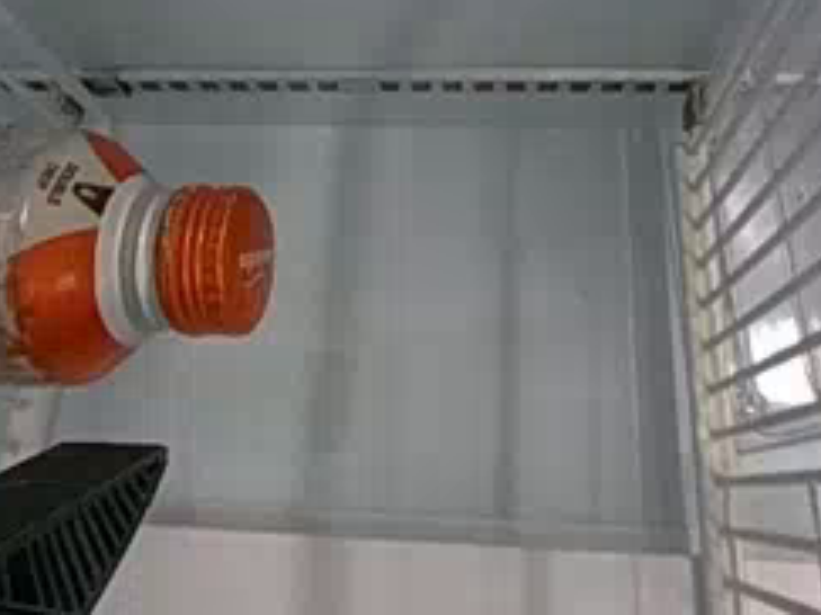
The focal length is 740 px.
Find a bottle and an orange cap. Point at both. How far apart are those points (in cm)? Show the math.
Bottle: pixel (21, 255), depth ≈ 16.0 cm
Orange cap: pixel (214, 241), depth ≈ 17.0 cm
Gap across the image ≈ 3.9 cm
Depth gap = 17.0 - 16.0 = 1.0 cm
Straight-line distance = √(gap across the image² + depth gap²) = √(3.9² + 1.0²) = 4.0 cm
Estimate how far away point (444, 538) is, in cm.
28.9
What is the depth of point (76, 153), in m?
0.177
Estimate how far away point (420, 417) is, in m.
0.316
